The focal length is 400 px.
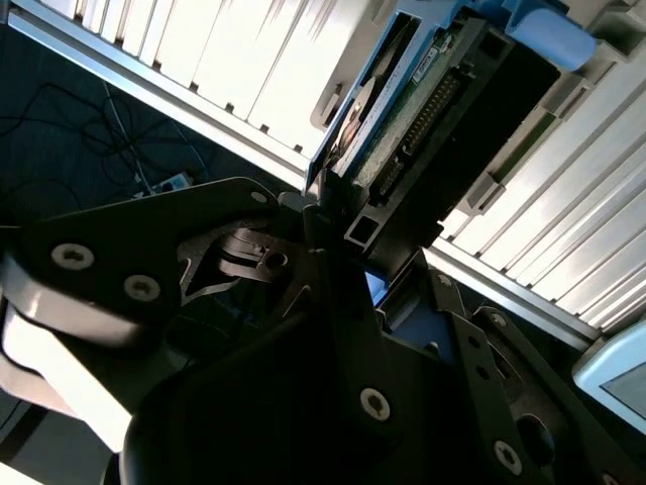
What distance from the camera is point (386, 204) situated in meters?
0.12

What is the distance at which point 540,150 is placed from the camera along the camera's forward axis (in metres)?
0.40

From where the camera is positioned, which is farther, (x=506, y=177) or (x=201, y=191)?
(x=506, y=177)

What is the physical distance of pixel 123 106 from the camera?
1268 millimetres

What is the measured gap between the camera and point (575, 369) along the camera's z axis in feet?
1.67

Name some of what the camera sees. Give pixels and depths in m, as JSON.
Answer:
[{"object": "circuit board", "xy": [389, 136], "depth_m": 0.126}, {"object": "connector", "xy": [429, 112], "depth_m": 0.109}]

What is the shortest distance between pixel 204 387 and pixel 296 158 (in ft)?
1.24

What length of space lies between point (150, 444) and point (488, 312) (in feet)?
0.34

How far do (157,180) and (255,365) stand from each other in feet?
4.74

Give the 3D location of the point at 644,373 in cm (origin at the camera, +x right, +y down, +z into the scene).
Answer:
(39.6, 16.3, 48.4)

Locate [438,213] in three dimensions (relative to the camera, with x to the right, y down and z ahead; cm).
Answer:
(3.5, -0.8, 12.0)

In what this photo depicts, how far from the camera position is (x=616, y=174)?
0.40 metres

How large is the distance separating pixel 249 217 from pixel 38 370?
0.06 meters

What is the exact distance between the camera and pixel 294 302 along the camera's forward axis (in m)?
0.10

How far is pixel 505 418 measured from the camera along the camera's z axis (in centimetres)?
7.9

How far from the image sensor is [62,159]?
4.479 feet

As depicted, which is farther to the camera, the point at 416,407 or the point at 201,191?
the point at 201,191
